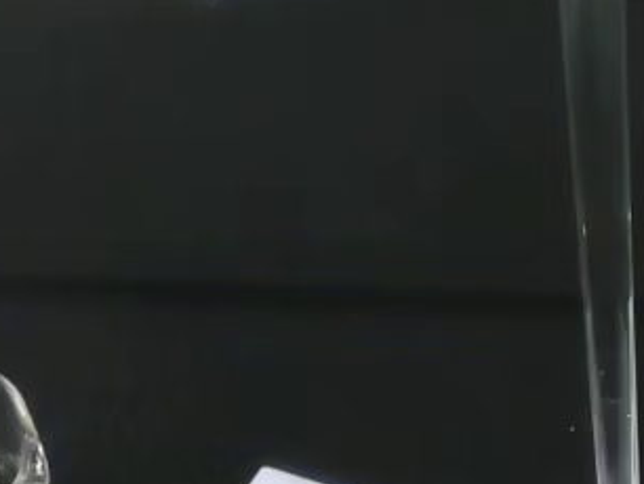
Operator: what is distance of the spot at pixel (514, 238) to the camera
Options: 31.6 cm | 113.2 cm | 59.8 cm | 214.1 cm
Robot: 59.8 cm
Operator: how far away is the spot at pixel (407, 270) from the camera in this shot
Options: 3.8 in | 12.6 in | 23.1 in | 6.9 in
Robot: 23.1 in
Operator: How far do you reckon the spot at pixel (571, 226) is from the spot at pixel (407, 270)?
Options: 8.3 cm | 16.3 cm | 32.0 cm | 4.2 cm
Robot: 8.3 cm
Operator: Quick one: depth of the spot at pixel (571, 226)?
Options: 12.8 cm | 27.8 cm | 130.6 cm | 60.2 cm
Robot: 60.2 cm
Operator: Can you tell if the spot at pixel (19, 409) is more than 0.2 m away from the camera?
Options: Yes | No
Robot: Yes
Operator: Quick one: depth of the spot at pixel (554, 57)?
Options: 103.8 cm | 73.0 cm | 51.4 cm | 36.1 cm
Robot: 73.0 cm
